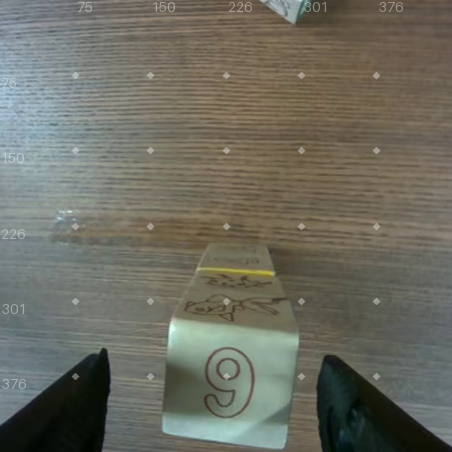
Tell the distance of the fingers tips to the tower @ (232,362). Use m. 0.006 m.
